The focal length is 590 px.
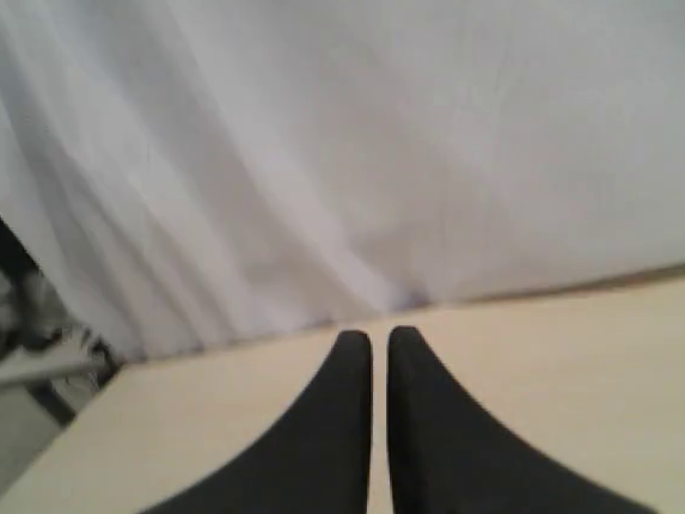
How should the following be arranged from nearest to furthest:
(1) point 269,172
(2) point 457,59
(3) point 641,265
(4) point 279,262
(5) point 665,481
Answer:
(5) point 665,481
(2) point 457,59
(3) point 641,265
(1) point 269,172
(4) point 279,262

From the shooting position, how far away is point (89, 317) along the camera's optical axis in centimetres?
83.3

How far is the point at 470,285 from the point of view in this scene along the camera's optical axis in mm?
625

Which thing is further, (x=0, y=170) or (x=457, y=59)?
(x=0, y=170)

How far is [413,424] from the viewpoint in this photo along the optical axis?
81mm

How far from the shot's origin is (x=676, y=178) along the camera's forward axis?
19.40 inches

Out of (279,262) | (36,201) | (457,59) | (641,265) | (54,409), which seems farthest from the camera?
(54,409)

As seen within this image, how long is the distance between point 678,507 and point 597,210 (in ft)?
0.847

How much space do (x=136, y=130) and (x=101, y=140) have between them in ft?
0.138

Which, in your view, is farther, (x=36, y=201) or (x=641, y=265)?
(x=36, y=201)

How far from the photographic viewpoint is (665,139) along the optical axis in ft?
1.572

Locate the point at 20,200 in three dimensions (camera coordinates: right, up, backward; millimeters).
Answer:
(-402, 72, -752)

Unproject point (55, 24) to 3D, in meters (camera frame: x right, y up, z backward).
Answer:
(-0.298, 0.242, -0.617)

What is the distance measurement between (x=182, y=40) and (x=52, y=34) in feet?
0.508

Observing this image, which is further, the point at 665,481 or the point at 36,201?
the point at 36,201

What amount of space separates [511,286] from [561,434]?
195 mm

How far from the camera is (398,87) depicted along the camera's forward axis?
1.729 feet

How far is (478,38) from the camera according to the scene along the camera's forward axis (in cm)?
48.5

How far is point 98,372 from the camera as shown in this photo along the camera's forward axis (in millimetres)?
990

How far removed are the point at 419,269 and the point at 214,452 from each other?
28.2cm

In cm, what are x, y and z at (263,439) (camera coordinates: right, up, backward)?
(-1.0, -2.3, -7.8)

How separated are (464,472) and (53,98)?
0.692m

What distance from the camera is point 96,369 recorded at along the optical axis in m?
0.992
